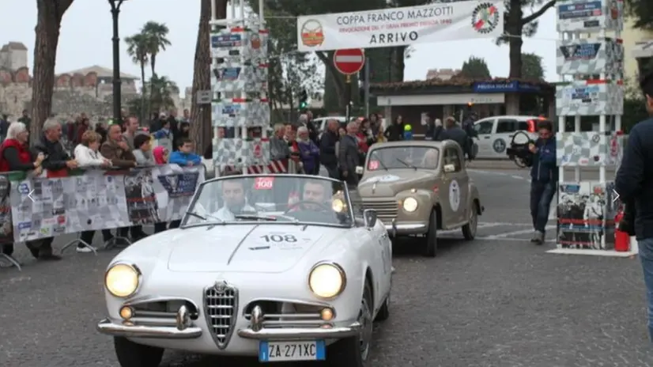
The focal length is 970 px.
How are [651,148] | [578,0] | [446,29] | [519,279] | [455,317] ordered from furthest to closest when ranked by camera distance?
[446,29]
[578,0]
[519,279]
[455,317]
[651,148]

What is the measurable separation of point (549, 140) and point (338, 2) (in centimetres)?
2902

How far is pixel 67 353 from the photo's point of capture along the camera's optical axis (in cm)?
759

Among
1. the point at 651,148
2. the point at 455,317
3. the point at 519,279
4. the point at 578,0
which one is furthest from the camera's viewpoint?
the point at 578,0

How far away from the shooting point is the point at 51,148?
13227 mm

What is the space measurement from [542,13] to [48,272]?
3695 cm

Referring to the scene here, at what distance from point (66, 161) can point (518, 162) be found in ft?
73.1

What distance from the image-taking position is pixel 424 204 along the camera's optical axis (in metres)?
12.9

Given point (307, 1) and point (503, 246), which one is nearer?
point (503, 246)

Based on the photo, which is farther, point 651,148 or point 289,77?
point 289,77

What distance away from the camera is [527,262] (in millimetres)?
12453

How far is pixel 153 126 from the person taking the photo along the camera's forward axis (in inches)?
1094

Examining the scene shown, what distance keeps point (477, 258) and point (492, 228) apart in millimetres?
3622

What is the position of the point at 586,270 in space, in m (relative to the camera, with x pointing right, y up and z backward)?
(3.14, -1.06, -11.67)

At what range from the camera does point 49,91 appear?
81.4 ft

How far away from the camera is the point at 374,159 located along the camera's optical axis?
46.9 feet

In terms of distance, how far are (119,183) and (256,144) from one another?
3.58 m

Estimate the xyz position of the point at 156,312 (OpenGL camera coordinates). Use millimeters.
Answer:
(-1082, -825, -6168)

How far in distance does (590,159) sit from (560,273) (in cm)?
249

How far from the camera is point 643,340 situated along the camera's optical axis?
7859mm

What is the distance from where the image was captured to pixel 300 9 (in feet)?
149

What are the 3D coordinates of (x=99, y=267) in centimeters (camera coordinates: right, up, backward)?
(-289, -107, -1230)
